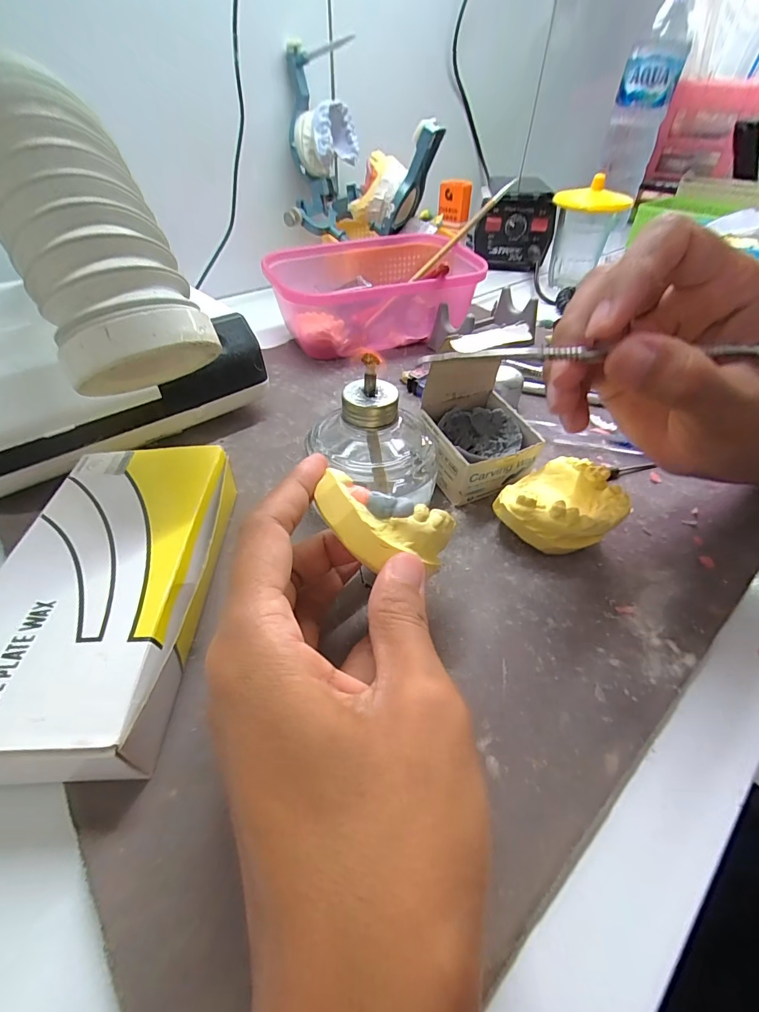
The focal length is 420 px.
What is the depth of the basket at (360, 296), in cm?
40.8
